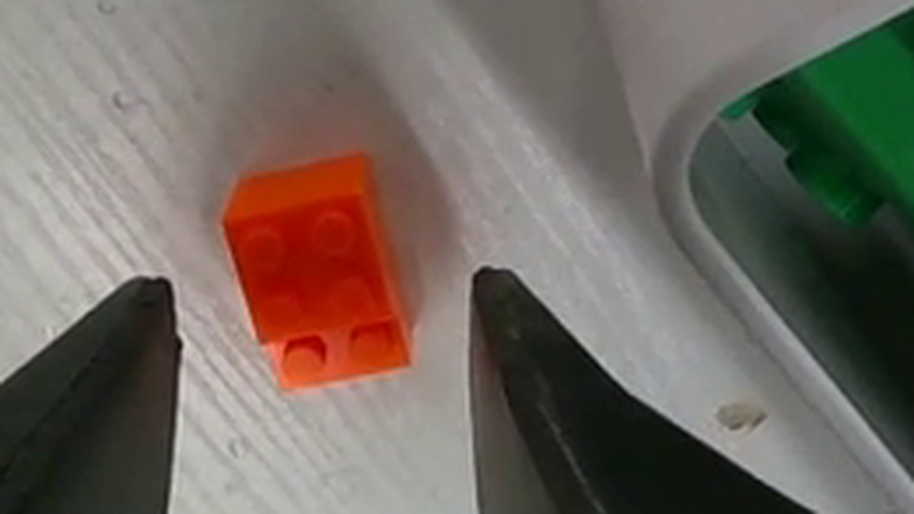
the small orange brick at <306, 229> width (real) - 1.7 cm.
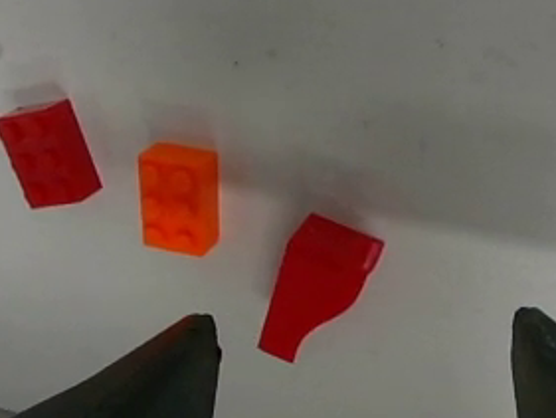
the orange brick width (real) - 1.8 cm.
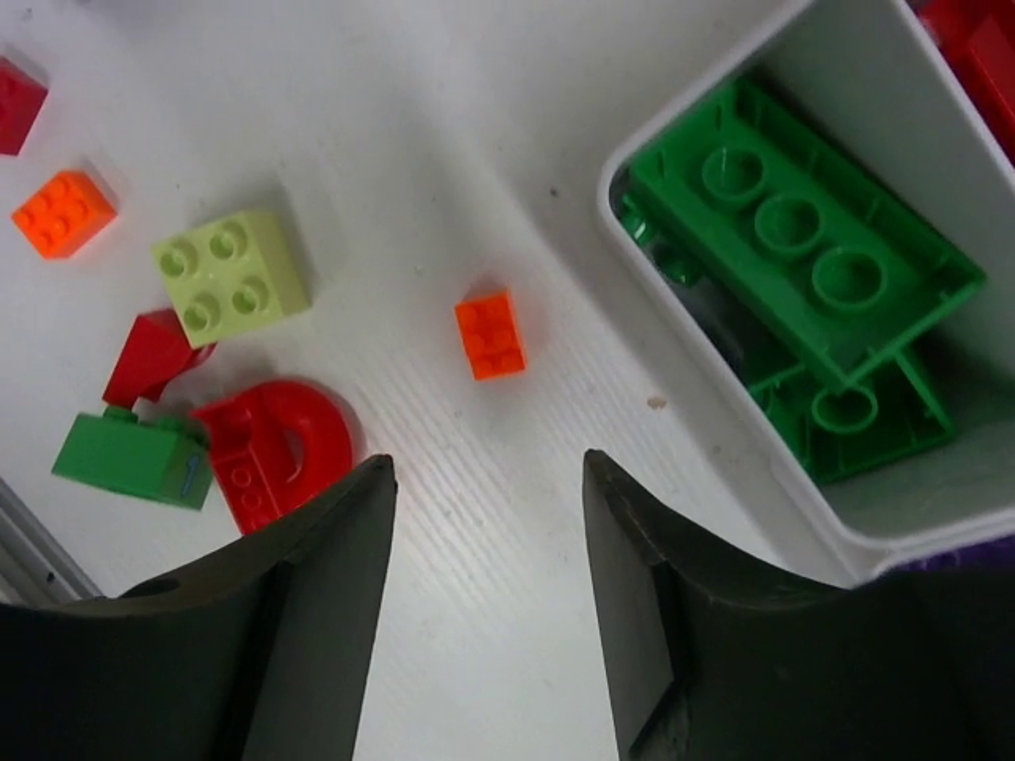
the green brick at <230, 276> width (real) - 3.6 cm.
